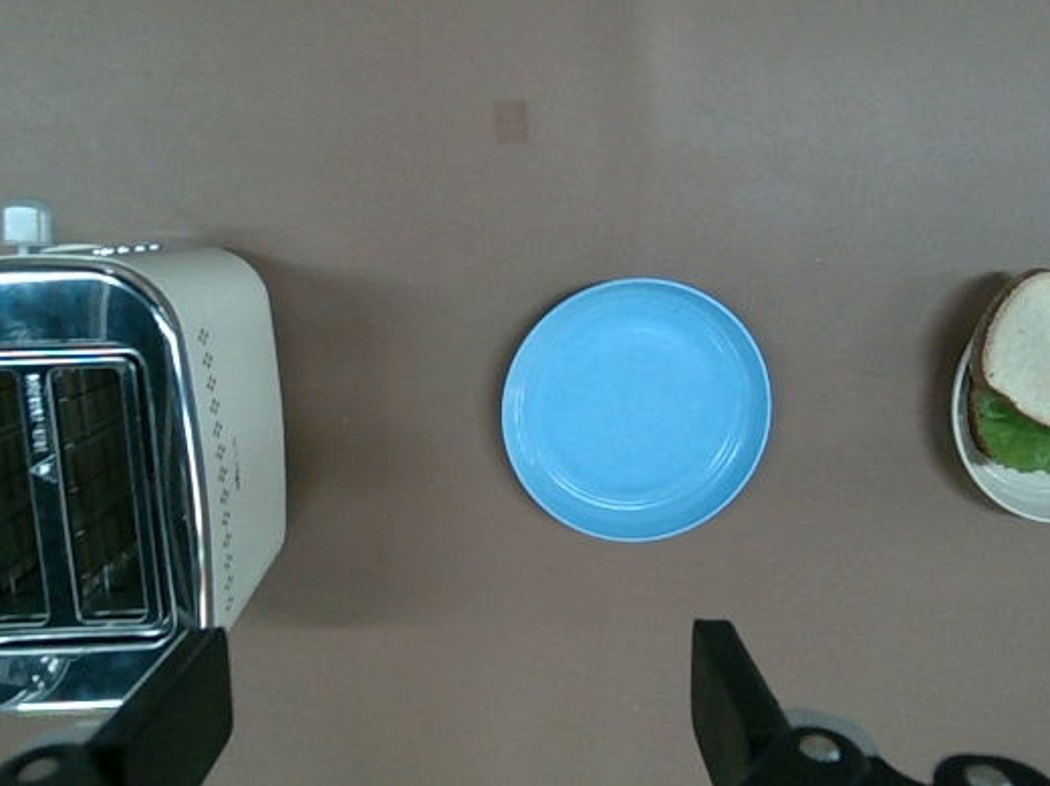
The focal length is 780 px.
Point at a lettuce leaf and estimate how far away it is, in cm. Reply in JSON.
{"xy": [1018, 442], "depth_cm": 57.4}
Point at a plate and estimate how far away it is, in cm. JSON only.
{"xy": [637, 385], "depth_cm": 58.5}
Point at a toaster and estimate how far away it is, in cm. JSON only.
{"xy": [81, 391], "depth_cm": 40.1}
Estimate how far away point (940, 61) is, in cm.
55.8
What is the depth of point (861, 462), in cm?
60.9
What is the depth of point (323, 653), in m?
0.619
